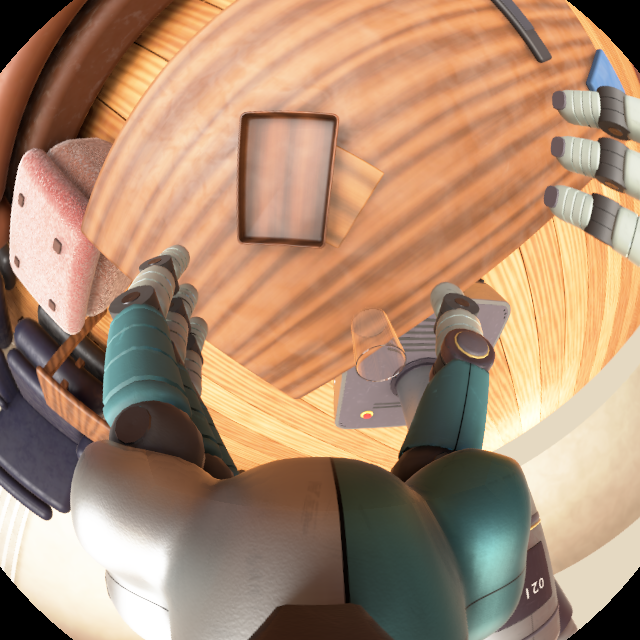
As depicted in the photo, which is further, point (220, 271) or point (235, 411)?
point (235, 411)

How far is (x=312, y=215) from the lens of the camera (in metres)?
0.311

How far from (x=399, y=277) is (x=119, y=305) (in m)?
0.368

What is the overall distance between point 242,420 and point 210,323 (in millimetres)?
1192

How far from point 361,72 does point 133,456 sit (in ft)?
1.306

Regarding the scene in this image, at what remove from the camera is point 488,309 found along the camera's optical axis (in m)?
0.602

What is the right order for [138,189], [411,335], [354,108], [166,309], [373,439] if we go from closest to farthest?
[166,309] → [354,108] → [138,189] → [411,335] → [373,439]

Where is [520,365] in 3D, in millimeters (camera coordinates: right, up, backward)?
(1293, -293, -1179)

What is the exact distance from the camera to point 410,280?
378 millimetres

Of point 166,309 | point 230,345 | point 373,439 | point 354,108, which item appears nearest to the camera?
point 166,309

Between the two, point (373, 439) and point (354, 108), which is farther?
point (373, 439)

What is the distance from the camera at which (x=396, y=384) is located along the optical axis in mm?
744

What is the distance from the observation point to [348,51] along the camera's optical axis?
0.577ft

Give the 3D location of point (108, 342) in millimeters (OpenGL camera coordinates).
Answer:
(-88, -9, -74)

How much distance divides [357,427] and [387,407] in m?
0.171

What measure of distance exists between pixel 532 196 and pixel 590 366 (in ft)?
8.771

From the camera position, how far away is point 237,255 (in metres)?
0.350

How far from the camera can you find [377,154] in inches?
10.52

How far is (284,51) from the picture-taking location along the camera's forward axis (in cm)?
17.5

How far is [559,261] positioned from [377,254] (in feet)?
3.925

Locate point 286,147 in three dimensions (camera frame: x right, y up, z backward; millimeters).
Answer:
(-43, 220, -255)

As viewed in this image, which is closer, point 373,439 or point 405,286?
point 405,286

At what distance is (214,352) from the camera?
1.057 m
